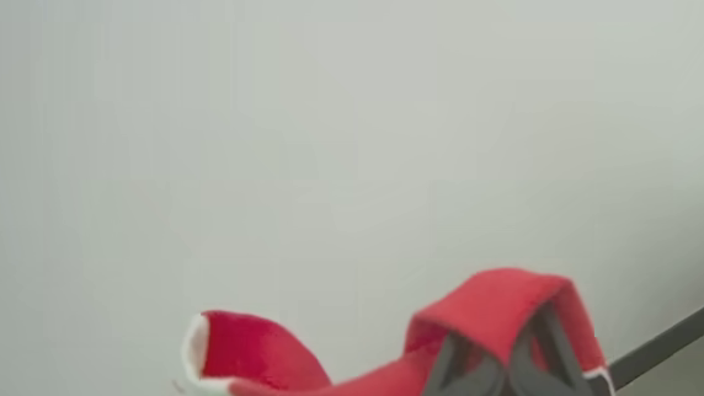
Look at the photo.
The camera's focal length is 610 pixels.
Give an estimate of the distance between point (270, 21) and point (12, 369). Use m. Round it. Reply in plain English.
Straight line: 0.31m.
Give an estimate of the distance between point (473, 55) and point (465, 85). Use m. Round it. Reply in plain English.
Straight line: 0.03m.
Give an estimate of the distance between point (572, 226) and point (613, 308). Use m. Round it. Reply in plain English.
Straight line: 0.14m.
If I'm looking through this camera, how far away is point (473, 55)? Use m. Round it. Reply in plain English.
About 0.56m from the camera.
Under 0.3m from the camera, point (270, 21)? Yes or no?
No
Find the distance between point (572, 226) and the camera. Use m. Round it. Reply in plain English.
Close to 0.65m.
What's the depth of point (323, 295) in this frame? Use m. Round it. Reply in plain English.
The depth is 0.57m.
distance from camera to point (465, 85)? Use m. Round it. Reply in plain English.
Approximately 0.56m.
